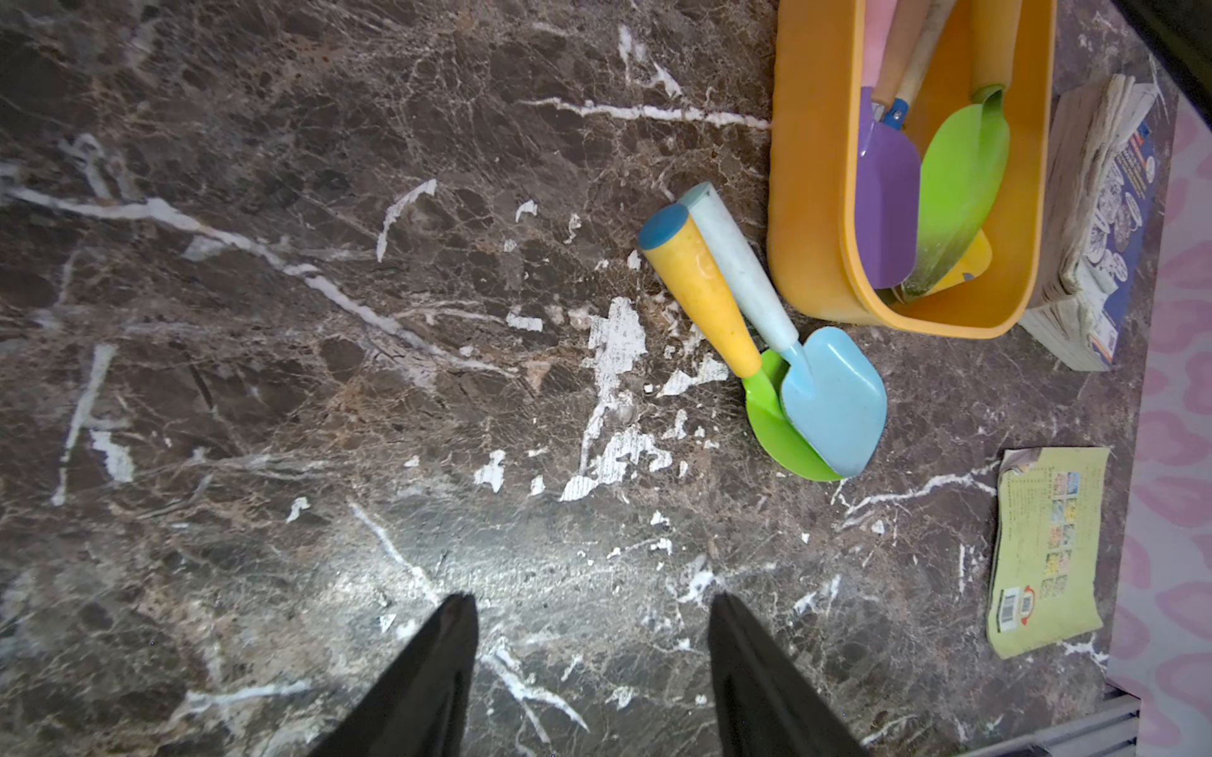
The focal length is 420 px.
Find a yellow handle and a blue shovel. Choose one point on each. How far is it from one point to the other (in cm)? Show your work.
Yellow handle: pixel (702, 288), depth ~ 19.7 cm
Blue shovel: pixel (828, 399), depth ~ 26.8 cm
Gap across the image ~ 11.1 cm
Depth gap = 26.8 - 19.7 = 7.1 cm
Total distance = sqrt(gap across the image**2 + depth gap**2) = sqrt(11.1**2 + 7.1**2) = 13.2 cm
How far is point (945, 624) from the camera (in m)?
0.347
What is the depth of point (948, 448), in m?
0.338
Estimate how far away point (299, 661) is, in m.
0.178
